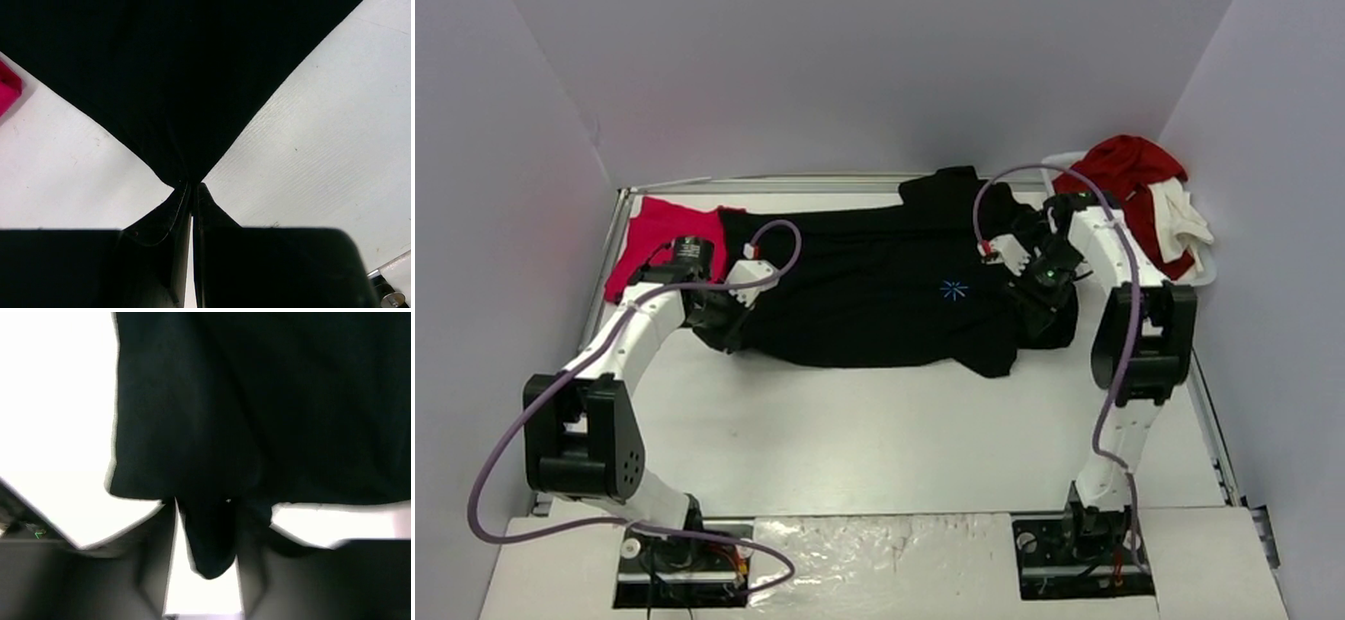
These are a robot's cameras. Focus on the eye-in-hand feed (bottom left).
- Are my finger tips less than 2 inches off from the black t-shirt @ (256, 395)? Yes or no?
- no
